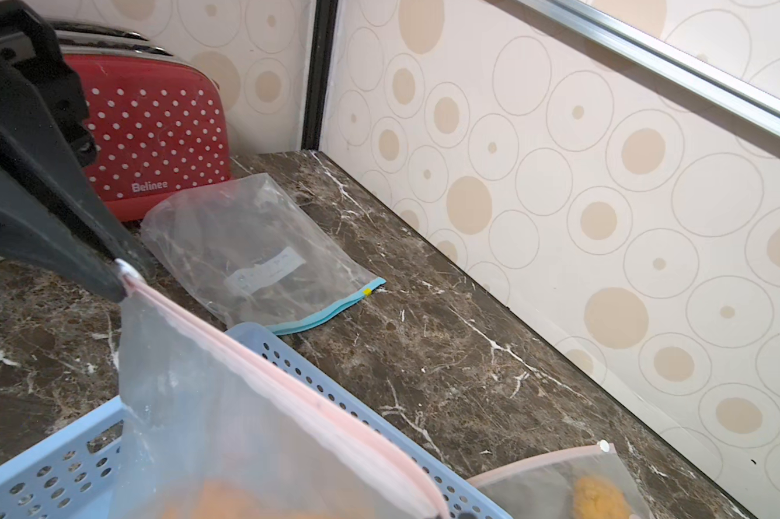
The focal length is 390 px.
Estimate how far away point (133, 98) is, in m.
0.477
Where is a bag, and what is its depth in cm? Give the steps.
Pixel: (230, 235)
Edge pixels: (181, 191), (324, 321)
Size in pixels = √((324 − 181)² + (321 − 191)²) = 193 px
Real size ≈ 26.7 cm
Depth = focal length × real size / size in pixels = 390 × 26.7 / 193 = 54.0 cm
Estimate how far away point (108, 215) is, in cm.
16.7
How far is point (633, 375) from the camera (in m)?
0.682
